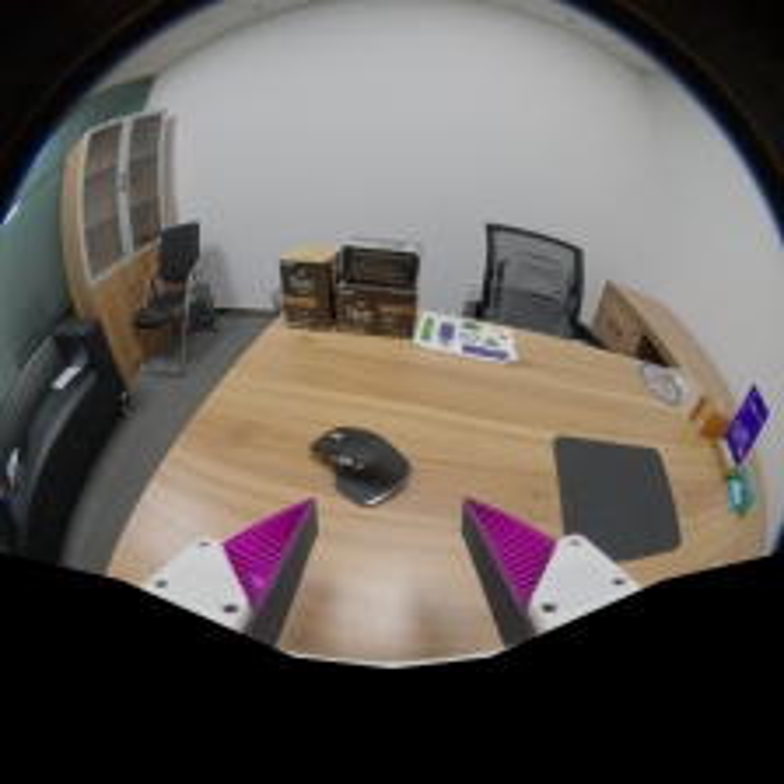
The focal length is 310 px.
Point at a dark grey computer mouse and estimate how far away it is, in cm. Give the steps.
Pixel: (369, 470)
Edges: (330, 433), (389, 493)
Apparent size = sqrt((389 - 330)^2 + (493 - 433)^2) = 84 px
Real size ≈ 9.8 cm
Depth = focal length * real size / apparent size = 310 * 9.8 / 84 = 36.2 cm
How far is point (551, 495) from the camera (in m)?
0.341
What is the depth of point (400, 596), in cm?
24.9
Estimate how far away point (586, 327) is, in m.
1.030
